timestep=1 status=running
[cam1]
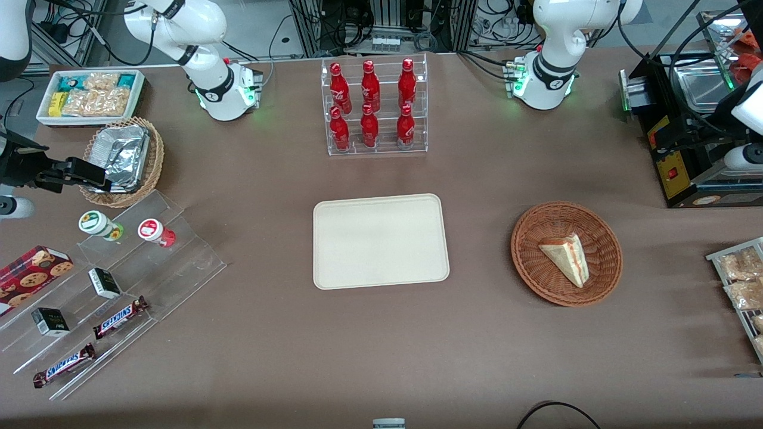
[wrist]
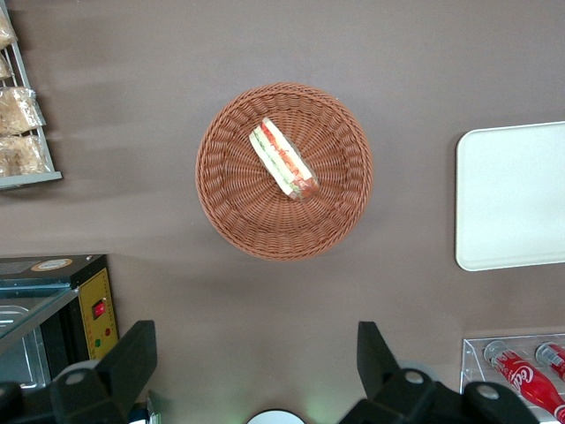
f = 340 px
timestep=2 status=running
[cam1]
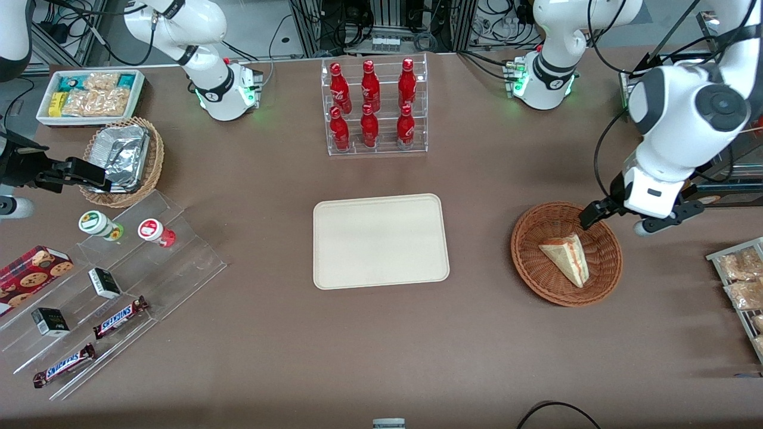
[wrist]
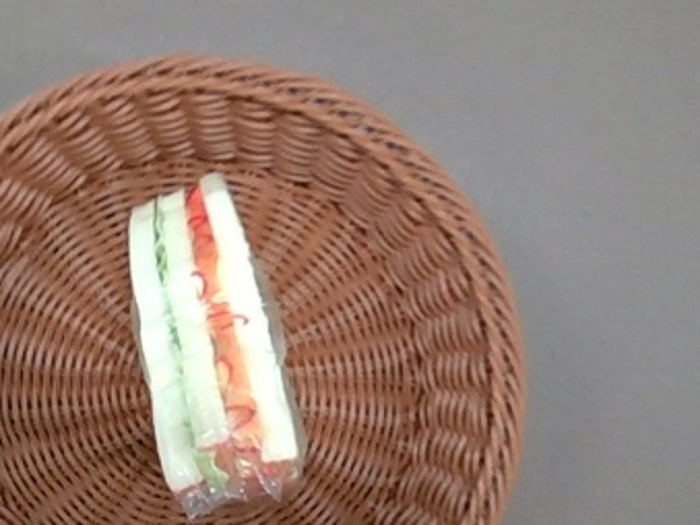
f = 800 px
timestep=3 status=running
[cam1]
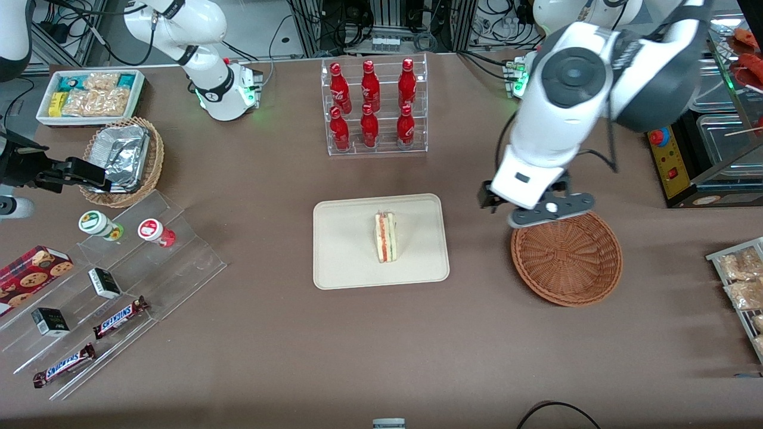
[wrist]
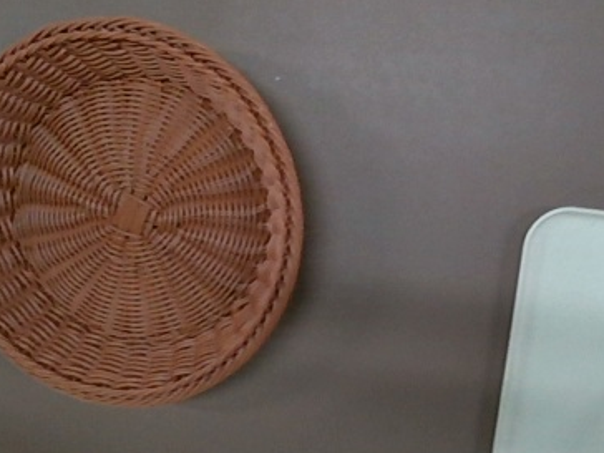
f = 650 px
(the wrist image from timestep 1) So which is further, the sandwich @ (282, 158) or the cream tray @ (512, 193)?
The cream tray
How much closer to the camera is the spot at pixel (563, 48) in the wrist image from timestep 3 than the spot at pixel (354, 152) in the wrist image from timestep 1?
0.098 m
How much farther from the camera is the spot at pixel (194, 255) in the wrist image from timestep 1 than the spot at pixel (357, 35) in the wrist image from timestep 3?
0.144 m
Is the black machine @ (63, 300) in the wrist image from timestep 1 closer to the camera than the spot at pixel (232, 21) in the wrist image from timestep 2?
No
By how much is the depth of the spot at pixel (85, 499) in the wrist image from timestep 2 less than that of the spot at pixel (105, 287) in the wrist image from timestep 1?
0.263 m
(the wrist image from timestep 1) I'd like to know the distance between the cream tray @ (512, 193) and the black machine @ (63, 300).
0.782 m
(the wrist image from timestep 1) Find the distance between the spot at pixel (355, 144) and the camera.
0.567 m
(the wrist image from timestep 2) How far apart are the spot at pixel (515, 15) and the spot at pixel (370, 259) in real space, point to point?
0.143 m
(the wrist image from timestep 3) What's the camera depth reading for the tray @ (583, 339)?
0.489 m
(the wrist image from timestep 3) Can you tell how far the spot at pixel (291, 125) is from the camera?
0.523 m
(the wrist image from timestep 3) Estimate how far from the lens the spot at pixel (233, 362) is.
0.491 m
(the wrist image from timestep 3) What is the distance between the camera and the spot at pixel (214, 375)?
0.495 m
